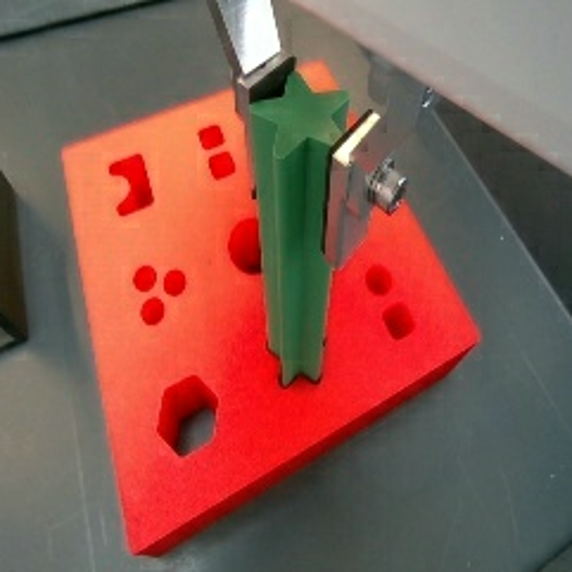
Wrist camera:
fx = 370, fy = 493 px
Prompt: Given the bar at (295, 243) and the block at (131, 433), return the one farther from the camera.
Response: The block.

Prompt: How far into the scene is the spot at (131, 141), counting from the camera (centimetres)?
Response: 29.0 cm.

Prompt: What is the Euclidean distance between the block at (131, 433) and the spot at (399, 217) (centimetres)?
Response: 21.2 cm.

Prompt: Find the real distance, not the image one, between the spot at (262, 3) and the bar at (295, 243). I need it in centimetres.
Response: 6.3 cm.

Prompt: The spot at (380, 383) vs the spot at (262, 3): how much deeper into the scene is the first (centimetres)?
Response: 10.8 cm.

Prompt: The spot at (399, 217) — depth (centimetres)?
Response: 27.7 cm.

